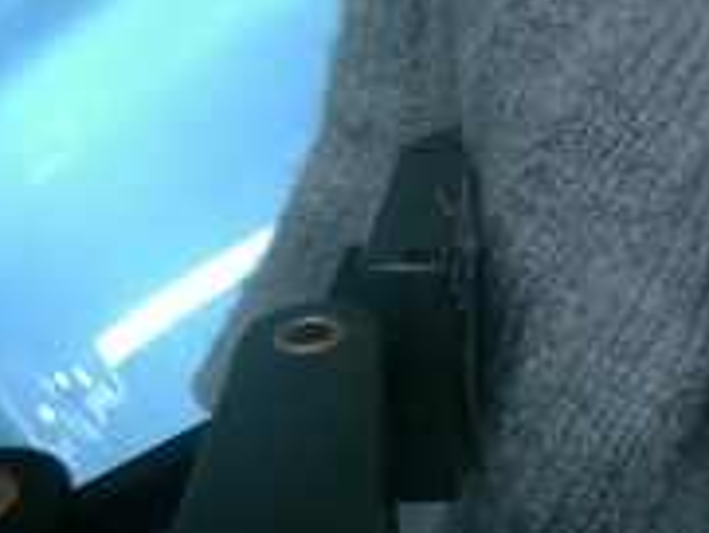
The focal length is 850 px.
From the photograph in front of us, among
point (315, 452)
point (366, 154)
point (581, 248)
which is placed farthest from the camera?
point (366, 154)

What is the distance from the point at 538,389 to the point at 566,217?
1.8 cm

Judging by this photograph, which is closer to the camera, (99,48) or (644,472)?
(644,472)

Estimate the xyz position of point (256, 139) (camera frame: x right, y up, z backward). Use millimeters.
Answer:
(-22, 30, -209)

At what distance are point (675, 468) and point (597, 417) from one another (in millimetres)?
10

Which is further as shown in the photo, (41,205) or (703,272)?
(41,205)

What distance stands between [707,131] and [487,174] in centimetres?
2.4

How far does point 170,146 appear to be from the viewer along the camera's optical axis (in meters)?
0.213

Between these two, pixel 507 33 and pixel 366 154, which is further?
pixel 366 154

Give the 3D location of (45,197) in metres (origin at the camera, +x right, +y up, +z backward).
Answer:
(-0.070, 0.016, -0.217)

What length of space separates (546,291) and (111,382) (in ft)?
0.459

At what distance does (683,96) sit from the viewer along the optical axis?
84 mm

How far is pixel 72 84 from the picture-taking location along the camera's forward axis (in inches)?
8.74

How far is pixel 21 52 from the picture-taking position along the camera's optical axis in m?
0.226

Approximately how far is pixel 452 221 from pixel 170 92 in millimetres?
149

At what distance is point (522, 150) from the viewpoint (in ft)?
0.287

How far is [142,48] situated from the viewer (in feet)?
0.724

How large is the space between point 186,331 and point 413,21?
114 millimetres

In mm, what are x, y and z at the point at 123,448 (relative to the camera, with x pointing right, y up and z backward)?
(-48, -39, -200)

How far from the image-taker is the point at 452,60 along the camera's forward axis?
10.2cm

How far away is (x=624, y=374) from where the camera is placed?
8.1 centimetres

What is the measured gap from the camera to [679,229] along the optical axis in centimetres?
8.2

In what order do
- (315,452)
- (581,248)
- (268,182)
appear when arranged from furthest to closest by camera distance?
(268,182), (581,248), (315,452)
